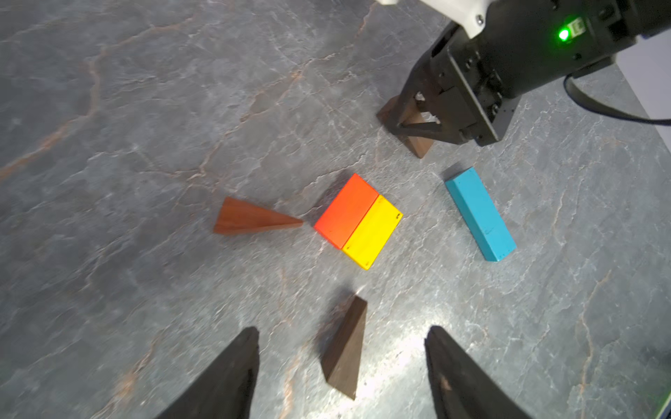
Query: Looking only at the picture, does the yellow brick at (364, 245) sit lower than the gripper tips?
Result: No
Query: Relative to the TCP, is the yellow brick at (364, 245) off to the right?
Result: Yes
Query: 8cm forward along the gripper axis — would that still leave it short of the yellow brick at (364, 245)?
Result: Yes
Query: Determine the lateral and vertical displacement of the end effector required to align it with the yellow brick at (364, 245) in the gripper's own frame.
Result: 2.3cm right, 3.2cm down
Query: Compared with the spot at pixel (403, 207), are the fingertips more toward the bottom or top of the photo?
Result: Bottom
